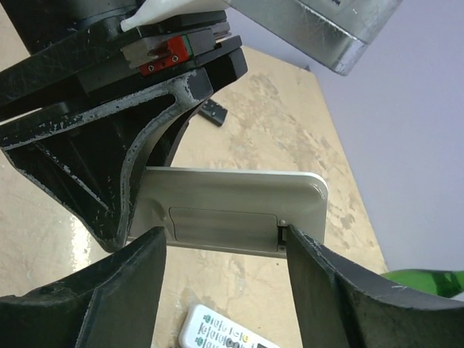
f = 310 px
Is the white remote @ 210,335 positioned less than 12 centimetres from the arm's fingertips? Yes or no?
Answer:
No
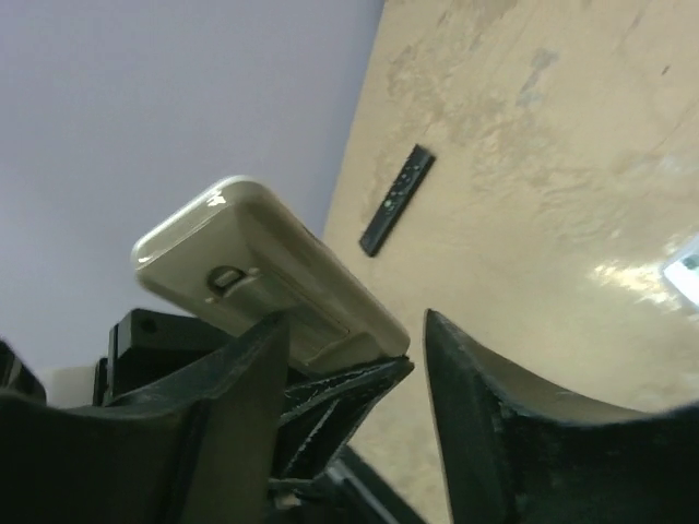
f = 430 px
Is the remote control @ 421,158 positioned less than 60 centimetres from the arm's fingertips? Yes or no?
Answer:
Yes
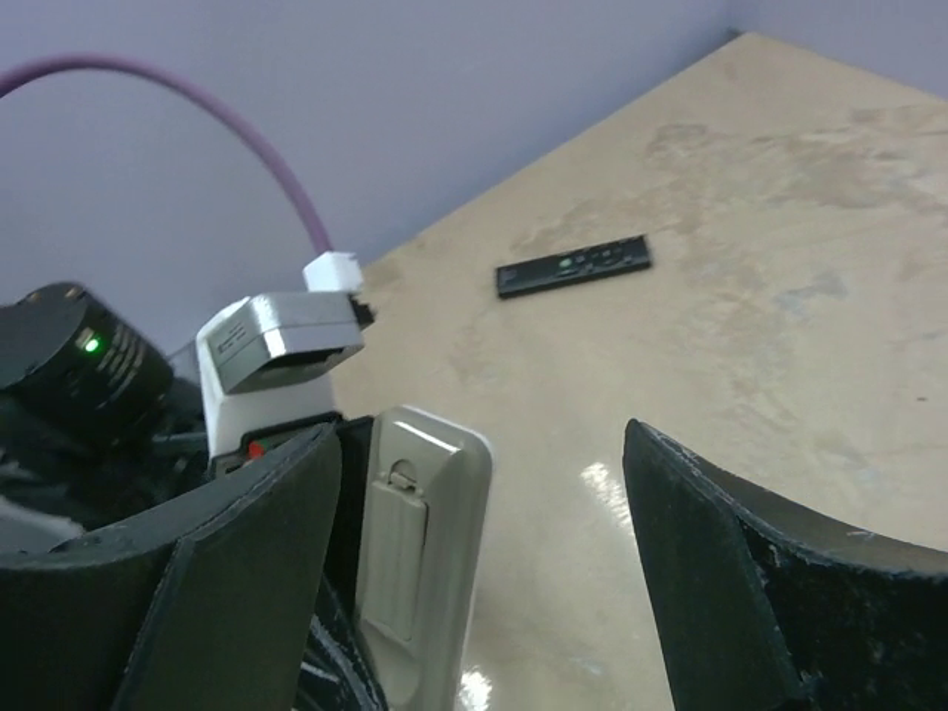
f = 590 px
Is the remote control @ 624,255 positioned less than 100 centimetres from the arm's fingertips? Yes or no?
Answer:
Yes
